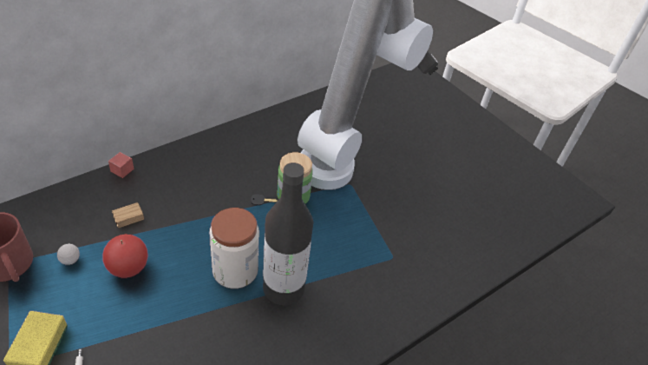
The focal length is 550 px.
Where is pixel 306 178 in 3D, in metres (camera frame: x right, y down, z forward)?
(-0.034, -0.008, 1.085)

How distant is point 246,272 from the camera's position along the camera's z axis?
37.89 inches

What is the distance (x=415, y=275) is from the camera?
1.050 m

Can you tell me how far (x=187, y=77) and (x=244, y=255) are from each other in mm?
712

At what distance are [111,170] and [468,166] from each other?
0.788m

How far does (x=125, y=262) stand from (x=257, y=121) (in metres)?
0.502

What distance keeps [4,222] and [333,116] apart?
2.064 feet

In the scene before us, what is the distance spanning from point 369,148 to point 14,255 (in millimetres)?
755

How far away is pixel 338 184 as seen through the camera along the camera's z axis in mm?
1173

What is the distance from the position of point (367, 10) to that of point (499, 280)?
1.829 ft

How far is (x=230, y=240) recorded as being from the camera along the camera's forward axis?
35.30 inches

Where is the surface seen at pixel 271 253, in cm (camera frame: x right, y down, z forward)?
(-8.5, 11.3, 88.4)

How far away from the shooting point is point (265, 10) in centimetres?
147.6

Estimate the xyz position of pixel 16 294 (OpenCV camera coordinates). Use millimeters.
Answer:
(-528, 192, 939)

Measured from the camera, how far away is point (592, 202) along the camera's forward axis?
1234 mm

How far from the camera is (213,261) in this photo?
955 mm

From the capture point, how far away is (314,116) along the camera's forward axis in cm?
113.4

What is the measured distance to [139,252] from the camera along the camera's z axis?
0.954 metres
